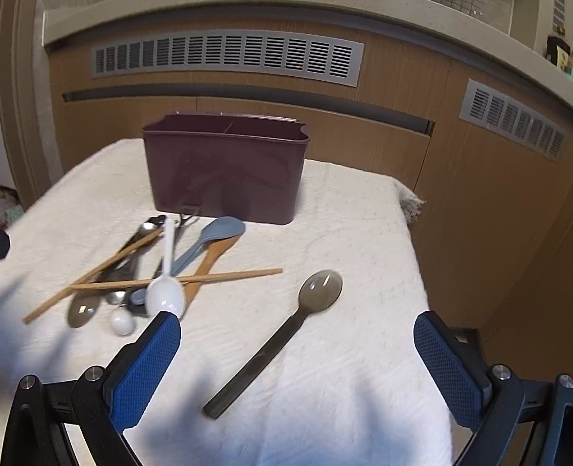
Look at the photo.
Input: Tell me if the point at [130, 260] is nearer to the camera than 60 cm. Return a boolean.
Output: true
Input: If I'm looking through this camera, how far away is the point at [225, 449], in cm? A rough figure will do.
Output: 13 cm
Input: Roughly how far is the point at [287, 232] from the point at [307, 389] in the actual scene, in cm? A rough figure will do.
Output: 18 cm
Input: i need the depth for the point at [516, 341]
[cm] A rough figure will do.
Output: 51 cm
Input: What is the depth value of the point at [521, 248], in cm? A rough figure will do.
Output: 50 cm
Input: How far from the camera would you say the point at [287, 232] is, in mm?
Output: 316 mm
